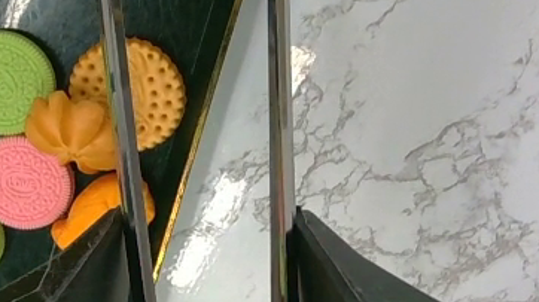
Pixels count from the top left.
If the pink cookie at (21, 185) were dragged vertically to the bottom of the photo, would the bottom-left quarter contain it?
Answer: yes
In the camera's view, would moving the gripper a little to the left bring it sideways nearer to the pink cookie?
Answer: yes
